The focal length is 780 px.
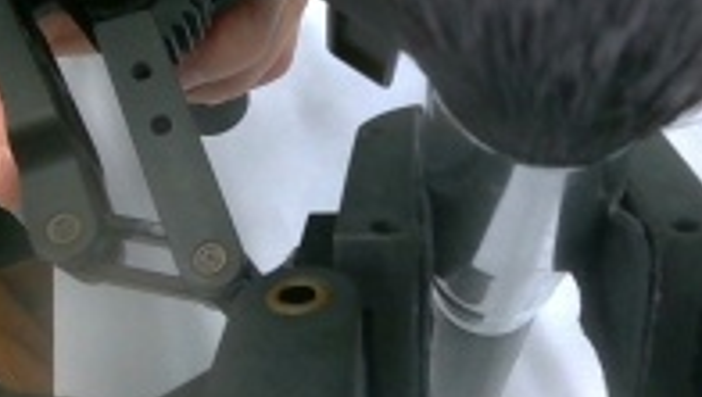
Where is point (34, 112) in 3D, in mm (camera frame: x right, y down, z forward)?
(-51, -14, 130)

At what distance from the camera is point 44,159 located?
5.14 inches

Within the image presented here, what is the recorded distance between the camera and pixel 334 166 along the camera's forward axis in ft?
0.867

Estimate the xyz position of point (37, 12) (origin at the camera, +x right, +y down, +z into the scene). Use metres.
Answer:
(-0.055, -0.033, 0.141)

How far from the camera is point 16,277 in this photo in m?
0.456

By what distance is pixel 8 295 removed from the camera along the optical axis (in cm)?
41.5

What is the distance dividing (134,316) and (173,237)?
151mm

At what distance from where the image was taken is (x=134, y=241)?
0.437 feet

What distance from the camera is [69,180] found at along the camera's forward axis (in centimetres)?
13.0

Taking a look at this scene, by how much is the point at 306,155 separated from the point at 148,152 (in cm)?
14.2

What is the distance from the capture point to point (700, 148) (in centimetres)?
22.3

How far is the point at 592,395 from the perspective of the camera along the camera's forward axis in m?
0.203

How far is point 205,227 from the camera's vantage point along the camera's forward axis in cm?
11.6

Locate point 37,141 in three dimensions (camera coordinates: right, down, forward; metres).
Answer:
(-0.050, -0.010, 0.130)
